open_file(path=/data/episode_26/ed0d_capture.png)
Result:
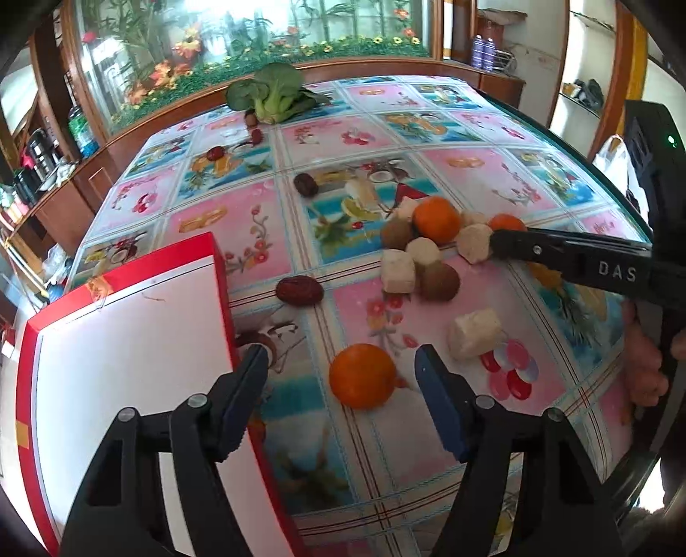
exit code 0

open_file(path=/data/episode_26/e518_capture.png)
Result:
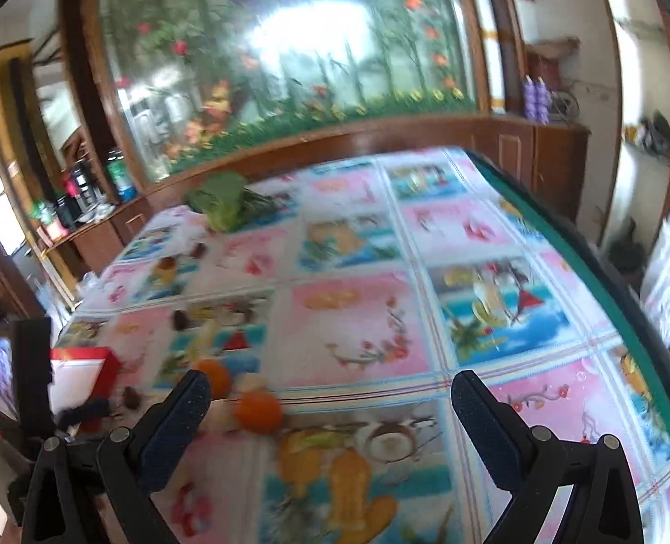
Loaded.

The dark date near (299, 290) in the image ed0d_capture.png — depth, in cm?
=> 15.9
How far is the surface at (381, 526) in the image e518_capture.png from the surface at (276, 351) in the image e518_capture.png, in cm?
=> 17.2
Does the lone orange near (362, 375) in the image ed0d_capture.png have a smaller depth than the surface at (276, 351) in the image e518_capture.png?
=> Yes
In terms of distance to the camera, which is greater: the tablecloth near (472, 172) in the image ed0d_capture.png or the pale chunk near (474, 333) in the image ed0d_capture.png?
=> tablecloth
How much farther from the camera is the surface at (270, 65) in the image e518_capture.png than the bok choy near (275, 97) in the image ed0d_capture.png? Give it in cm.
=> 73.0
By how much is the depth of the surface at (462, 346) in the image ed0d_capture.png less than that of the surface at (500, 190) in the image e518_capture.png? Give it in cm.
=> 29.4
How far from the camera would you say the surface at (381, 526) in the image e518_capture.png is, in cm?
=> 11.9
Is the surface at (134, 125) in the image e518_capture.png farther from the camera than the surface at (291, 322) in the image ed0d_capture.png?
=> Yes
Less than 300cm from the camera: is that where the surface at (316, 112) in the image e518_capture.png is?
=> Yes
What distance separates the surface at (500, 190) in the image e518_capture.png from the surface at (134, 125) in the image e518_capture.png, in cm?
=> 163.4
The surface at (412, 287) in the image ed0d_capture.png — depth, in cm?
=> 15.1
